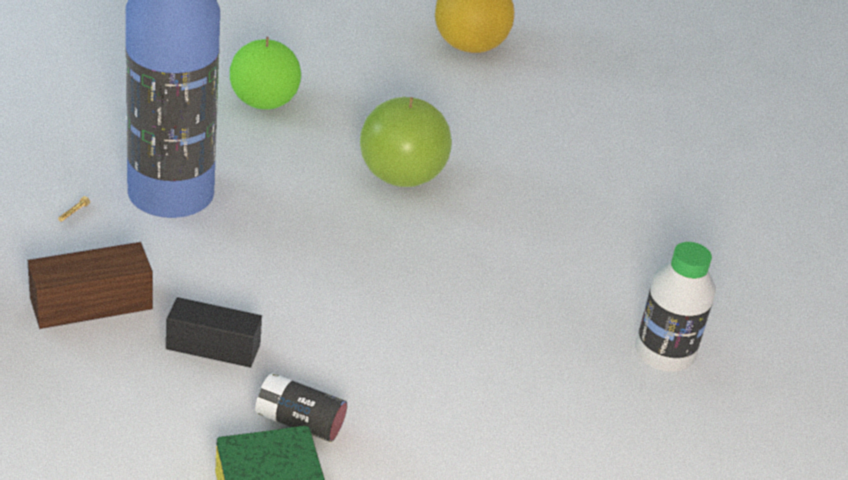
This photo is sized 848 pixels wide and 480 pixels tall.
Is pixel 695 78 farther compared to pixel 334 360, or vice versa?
pixel 695 78

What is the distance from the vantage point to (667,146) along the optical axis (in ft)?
4.997

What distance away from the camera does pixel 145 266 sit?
1242 millimetres

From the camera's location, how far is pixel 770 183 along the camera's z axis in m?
1.494

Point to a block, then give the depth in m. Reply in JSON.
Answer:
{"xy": [213, 332], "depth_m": 1.208}

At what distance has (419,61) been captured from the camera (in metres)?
1.591

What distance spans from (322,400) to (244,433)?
69 millimetres

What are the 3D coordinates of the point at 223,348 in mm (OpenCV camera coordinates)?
(-155, 84, 1217)

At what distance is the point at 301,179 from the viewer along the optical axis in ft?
4.653

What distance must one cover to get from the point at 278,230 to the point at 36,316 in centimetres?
22.8

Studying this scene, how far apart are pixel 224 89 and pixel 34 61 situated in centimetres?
18.6

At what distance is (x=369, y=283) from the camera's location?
4.325 ft

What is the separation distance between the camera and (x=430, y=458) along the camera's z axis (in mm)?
1173

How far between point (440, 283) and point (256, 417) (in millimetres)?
223

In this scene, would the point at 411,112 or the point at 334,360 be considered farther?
the point at 411,112

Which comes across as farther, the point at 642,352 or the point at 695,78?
the point at 695,78

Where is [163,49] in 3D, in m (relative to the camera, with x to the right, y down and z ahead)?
(-0.207, -0.151, 1.247)

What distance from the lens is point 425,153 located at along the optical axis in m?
1.380
